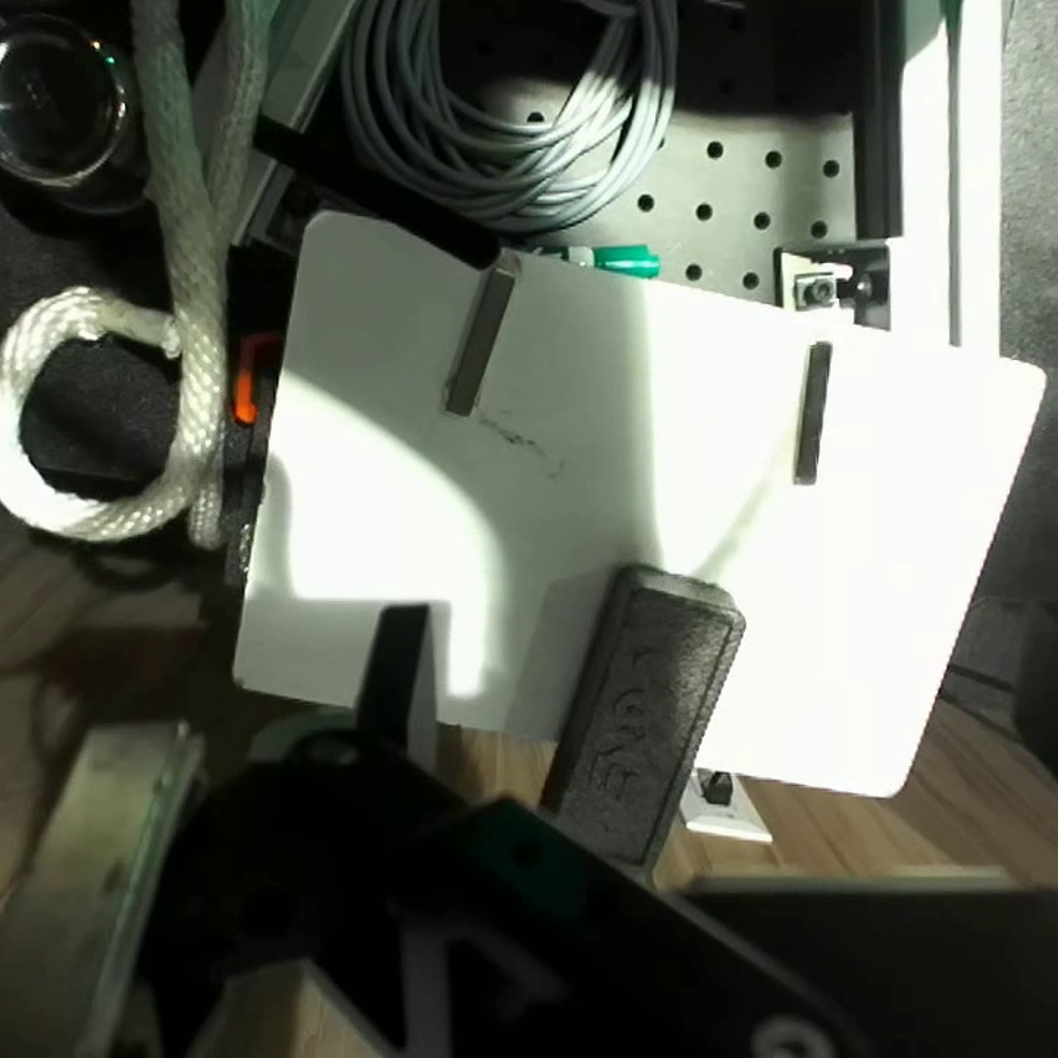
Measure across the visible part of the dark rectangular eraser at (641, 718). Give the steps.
Physical size ≈ 5.6 cm
Edges: (573, 695), (703, 739)
Apparent size = √((703 - 573)² + (739 - 695)²) = 137 px
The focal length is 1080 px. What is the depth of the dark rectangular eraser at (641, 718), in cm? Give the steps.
Depth = focal length · physical size / apparent size = 1080 · 5.6 / 137 = 44.1 cm
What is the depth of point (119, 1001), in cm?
8.0
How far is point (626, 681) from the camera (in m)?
0.439
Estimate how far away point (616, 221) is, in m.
0.459
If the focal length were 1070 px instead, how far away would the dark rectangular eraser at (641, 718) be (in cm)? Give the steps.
Depth = focal length · physical size / apparent size = 1070 · 5.6 / 137 = 43.7 cm
